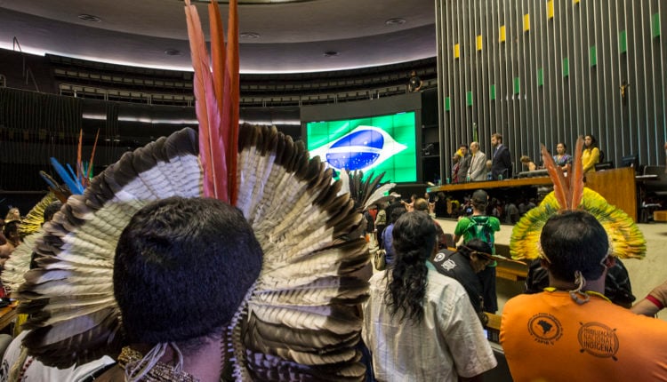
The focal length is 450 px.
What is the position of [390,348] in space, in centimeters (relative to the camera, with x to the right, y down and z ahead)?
(21, 58, 168)

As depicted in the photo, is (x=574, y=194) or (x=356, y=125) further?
(x=356, y=125)

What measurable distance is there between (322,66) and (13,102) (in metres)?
8.09

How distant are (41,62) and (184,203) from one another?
500 inches

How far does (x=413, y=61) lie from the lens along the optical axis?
12664mm

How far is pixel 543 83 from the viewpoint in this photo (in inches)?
322

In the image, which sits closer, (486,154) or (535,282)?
(535,282)

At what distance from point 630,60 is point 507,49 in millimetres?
2556

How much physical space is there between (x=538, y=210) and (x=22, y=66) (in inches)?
474

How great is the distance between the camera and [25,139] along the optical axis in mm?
9023

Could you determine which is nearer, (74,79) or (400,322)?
(400,322)

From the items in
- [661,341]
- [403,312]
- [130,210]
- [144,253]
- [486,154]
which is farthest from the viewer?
[486,154]

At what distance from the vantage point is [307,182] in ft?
2.19

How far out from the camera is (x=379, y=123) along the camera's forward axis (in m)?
11.7

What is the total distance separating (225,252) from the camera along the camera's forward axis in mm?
541

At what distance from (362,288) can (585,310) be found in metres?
0.95

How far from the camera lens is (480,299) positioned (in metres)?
2.50

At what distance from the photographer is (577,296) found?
129cm

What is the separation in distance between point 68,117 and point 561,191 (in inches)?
400

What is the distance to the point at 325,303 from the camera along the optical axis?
60 cm

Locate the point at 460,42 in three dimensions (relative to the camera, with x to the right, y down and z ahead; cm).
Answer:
(279, -328, 999)

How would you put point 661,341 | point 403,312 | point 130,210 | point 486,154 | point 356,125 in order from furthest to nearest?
point 356,125
point 486,154
point 403,312
point 661,341
point 130,210

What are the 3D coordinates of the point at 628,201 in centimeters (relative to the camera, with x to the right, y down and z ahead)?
(297, 10, 457)
